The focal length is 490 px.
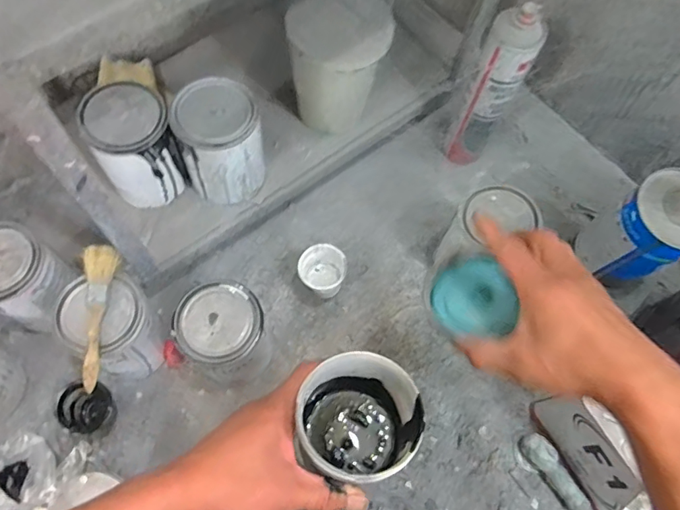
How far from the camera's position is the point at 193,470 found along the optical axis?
12.45 inches

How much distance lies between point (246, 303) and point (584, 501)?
1.624 feet

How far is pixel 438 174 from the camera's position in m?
0.841

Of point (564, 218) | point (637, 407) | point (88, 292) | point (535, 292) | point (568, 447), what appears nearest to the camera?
point (637, 407)

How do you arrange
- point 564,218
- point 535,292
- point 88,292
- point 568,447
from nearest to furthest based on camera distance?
1. point 535,292
2. point 88,292
3. point 568,447
4. point 564,218

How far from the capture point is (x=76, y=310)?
1.827 feet

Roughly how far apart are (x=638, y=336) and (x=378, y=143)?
0.570 meters

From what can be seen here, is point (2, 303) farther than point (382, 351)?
No

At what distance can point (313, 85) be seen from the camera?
67.4 cm

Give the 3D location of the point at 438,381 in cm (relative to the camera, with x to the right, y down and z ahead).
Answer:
(13.8, 17.9, 68.7)

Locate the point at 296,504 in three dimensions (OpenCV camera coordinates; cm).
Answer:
(-3.1, 17.7, 33.3)

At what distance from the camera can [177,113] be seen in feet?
1.993

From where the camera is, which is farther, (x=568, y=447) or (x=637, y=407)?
(x=568, y=447)

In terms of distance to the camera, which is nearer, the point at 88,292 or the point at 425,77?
the point at 88,292

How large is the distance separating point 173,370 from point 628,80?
750 mm

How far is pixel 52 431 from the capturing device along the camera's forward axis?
618 mm

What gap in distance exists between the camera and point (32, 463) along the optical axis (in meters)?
0.566

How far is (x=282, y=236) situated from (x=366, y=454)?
422 millimetres

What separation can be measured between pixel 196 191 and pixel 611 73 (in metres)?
0.607

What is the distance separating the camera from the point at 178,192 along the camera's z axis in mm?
696

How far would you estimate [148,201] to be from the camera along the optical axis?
679mm

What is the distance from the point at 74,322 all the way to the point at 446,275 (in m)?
0.421

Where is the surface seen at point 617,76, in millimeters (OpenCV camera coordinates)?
(384, -246, 735)
